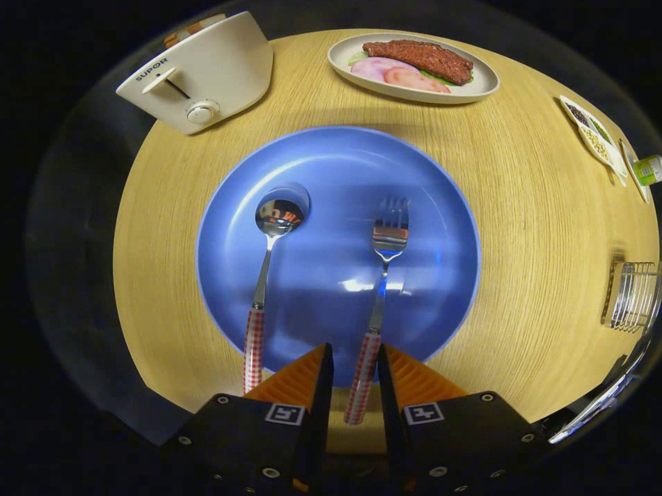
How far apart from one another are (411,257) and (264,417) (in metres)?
0.148

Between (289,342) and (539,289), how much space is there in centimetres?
23.2

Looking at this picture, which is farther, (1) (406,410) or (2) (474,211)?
(2) (474,211)

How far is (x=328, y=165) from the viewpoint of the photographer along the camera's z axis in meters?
0.173

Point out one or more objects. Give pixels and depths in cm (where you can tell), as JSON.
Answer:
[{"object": "wire cutlery holder", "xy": [634, 296]}, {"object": "white toaster", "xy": [203, 74]}, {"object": "blue plate", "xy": [434, 205], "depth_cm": 15.4}, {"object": "spoon", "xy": [254, 340], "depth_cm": 13.6}, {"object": "small divided dish", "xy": [593, 136]}, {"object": "green-labelled bottle", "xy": [653, 169]}]

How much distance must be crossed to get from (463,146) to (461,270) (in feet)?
0.431

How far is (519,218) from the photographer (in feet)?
0.492

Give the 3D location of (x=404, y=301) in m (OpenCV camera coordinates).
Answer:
(0.054, 0.046, 0.158)

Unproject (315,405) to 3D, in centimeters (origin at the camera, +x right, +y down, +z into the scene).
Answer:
(-0.9, 7.8, 7.6)

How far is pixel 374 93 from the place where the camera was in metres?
0.184

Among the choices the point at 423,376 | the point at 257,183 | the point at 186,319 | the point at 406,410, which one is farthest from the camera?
the point at 186,319

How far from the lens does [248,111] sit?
20.7 centimetres

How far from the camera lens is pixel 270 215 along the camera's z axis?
164mm

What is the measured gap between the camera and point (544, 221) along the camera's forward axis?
0.469ft

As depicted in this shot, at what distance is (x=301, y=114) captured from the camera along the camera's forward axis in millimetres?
194

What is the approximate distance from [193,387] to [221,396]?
0.238 metres

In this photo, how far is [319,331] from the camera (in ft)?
0.554

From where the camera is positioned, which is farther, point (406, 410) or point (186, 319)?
point (186, 319)
